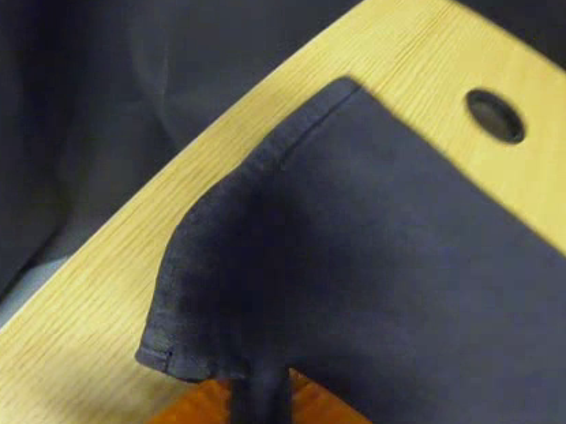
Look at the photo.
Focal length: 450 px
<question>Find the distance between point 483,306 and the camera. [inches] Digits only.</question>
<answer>6.9</answer>
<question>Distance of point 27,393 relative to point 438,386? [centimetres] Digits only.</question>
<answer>16.1</answer>
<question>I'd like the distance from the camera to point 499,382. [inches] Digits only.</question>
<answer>6.2</answer>
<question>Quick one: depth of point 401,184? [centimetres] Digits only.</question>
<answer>20.1</answer>
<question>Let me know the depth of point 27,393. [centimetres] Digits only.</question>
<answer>13.2</answer>
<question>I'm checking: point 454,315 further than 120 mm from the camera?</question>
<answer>yes</answer>
